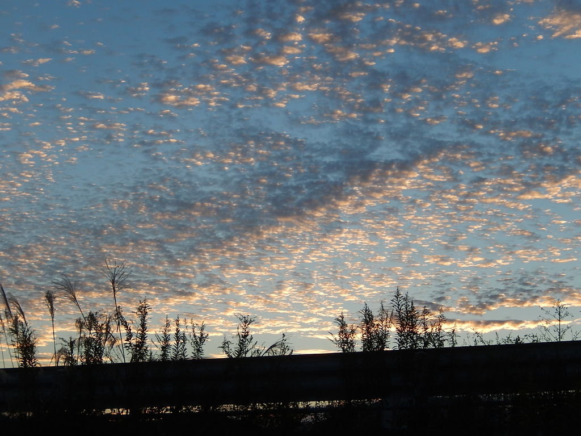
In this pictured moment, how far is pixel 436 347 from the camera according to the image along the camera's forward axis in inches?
292

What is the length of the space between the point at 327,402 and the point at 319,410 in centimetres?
39

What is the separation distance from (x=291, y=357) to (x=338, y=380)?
0.61 meters

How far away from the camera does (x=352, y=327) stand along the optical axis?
25.6 feet

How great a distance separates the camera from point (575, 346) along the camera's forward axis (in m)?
7.43

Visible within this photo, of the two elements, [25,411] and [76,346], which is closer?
[25,411]

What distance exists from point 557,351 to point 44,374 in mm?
6176

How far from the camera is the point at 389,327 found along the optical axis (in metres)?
7.77

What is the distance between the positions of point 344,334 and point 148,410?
97.4 inches

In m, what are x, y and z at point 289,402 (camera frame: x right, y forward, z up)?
(-0.02, 6.77, -2.01)

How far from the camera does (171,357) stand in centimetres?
743

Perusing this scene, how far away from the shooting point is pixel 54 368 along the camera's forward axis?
301 inches

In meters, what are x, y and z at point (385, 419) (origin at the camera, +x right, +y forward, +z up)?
(1.01, 6.58, -2.13)

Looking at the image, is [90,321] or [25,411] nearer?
[25,411]

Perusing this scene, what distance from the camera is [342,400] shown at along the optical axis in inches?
272

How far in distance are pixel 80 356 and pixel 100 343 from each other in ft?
0.91

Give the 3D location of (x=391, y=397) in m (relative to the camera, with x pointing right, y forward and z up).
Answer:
(1.12, 6.92, -1.99)

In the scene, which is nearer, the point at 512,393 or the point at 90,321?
the point at 512,393

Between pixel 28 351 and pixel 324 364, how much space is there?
361 centimetres

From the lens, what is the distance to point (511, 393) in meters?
6.69

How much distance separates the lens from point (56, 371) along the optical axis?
7.51 metres
